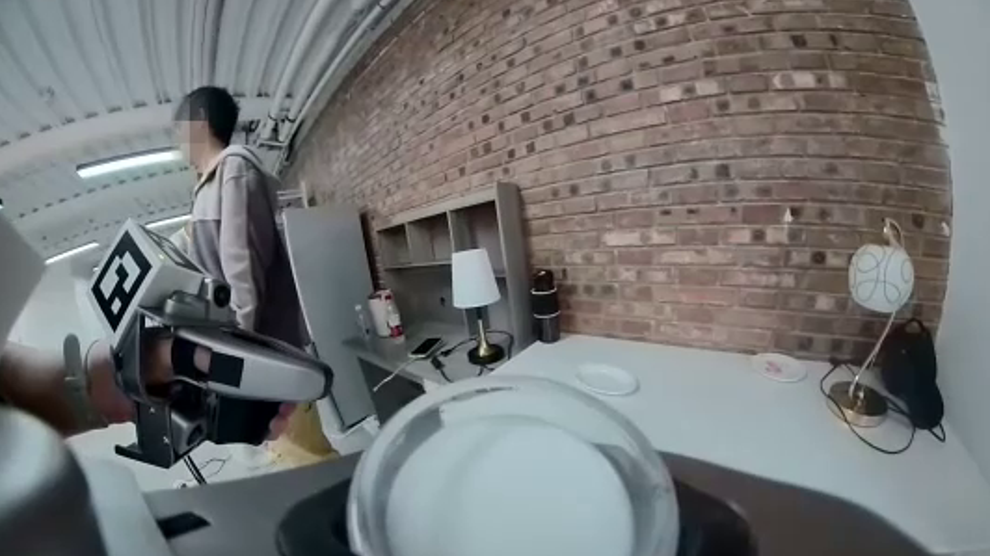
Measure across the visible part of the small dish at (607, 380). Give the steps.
Physical size ≈ 15.7 cm
Edges: (575, 379), (635, 379)
Apparent size = 635 - 575 = 60 px
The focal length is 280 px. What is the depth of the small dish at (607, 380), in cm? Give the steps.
Distance = focal length * physical size / apparent size = 280 * 15.7 / 60 = 73.3 cm
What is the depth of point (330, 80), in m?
1.609
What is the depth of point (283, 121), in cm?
189.2
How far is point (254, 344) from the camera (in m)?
0.149
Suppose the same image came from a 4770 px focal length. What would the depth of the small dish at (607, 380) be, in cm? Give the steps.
Distance = focal length * physical size / apparent size = 4770 * 15.7 / 60 = 1248.2 cm
